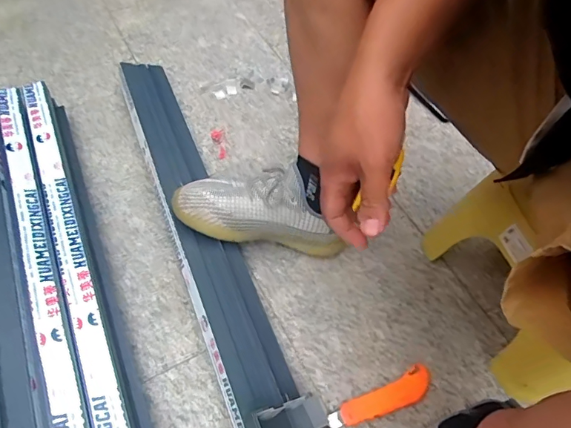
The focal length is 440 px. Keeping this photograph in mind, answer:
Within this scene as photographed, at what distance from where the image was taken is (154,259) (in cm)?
72.8

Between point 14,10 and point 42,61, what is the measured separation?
0.757 feet

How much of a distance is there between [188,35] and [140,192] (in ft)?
1.55

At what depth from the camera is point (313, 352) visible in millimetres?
641

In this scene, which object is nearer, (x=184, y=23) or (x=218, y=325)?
(x=218, y=325)

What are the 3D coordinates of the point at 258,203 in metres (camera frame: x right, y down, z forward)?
(-0.040, -0.015, 0.652)

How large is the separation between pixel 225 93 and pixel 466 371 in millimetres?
704

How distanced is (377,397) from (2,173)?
2.326 feet

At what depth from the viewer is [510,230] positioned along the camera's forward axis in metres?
0.57

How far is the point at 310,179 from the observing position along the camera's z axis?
0.63 metres

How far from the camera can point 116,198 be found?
2.606ft

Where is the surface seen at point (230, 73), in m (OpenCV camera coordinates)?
(-0.123, -0.317, 0.996)

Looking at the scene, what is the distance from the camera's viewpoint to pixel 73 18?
1126 mm

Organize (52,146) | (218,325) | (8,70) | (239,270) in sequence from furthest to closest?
1. (8,70)
2. (52,146)
3. (239,270)
4. (218,325)

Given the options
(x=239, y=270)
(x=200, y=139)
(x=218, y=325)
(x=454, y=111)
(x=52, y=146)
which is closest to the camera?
(x=454, y=111)

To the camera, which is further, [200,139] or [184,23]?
[184,23]

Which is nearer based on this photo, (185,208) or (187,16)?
(185,208)

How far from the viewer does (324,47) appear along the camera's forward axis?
52.3cm

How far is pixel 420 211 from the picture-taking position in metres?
0.80

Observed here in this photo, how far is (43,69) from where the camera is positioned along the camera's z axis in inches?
39.70

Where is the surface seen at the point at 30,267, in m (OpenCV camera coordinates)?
(-0.358, 0.075, 0.615)

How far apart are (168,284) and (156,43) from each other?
2.104ft

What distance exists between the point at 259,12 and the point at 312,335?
0.85 m
